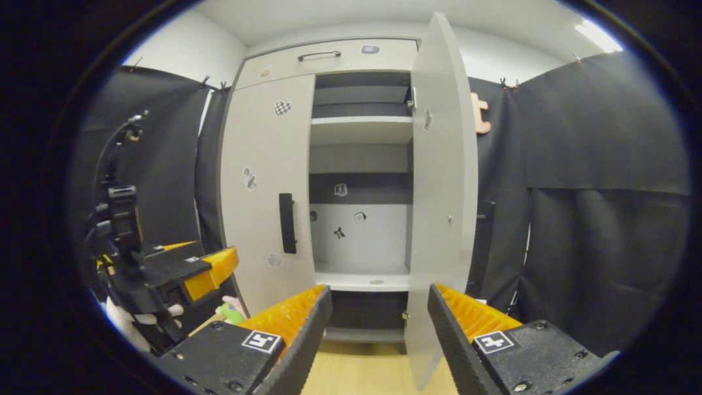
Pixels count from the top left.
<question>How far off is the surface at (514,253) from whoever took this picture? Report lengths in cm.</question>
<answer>79.4 cm</answer>
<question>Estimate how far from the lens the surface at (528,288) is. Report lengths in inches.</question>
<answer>28.8 in</answer>
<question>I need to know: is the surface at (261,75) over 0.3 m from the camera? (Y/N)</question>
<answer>Y</answer>
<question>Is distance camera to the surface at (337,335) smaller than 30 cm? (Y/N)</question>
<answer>N</answer>
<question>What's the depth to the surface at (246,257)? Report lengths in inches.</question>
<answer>20.4 in</answer>
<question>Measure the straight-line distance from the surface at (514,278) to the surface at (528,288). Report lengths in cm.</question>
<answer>10.9 cm</answer>
